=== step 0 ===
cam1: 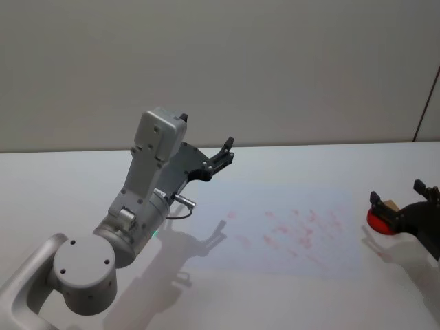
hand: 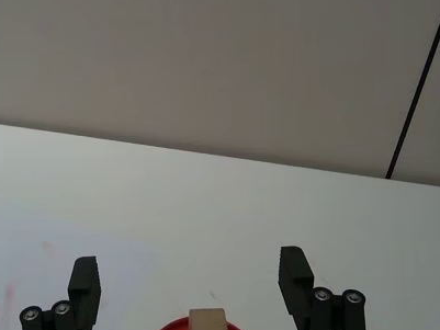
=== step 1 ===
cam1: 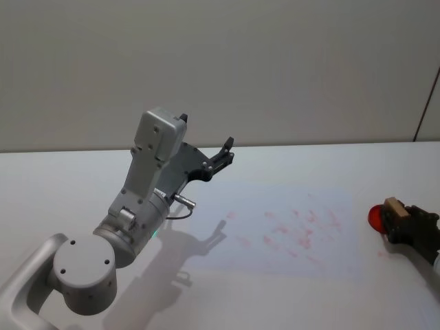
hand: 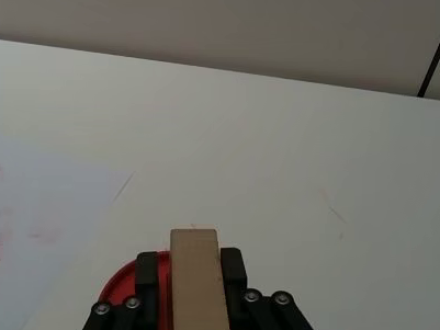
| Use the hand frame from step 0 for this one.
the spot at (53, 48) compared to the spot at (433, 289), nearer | the spot at (433, 289) |
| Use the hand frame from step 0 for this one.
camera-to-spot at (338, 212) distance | 366 millimeters |
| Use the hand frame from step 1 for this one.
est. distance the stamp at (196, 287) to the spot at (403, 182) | 179 millimeters |
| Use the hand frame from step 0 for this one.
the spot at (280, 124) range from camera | 416 millimeters |
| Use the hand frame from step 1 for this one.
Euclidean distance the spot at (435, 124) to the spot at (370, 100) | 46 millimeters |
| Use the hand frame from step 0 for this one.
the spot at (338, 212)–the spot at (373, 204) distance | 36 millimeters |
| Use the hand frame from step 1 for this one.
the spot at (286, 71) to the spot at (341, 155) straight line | 104 millimeters |
